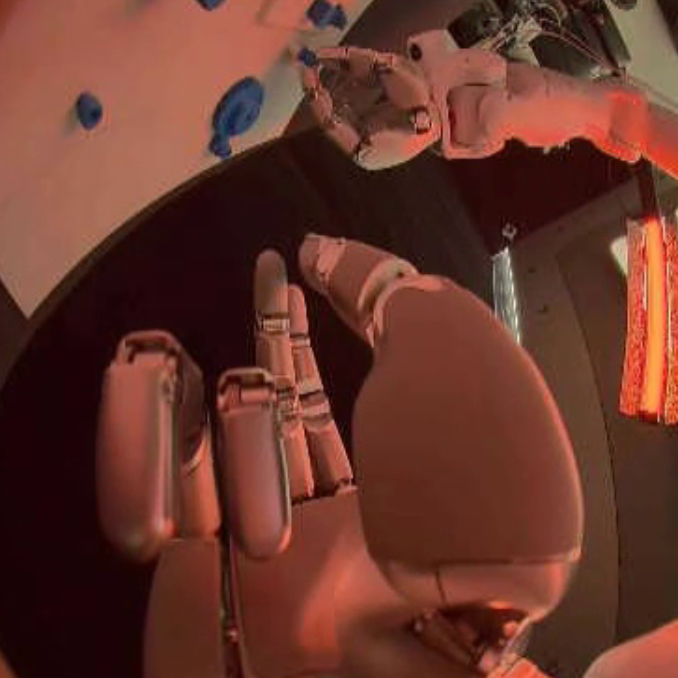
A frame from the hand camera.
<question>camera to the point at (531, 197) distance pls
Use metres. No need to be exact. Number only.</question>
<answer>2.1</answer>
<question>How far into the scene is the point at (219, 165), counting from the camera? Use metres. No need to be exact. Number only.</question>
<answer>0.3</answer>
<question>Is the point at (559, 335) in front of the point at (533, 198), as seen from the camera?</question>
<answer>yes</answer>
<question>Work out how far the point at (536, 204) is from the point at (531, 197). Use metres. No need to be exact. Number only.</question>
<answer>0.1</answer>
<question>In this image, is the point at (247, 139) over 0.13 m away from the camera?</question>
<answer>yes</answer>
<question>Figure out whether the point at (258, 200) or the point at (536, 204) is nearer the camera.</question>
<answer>point at (258, 200)</answer>
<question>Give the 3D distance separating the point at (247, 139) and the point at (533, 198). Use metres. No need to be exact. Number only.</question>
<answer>3.0</answer>
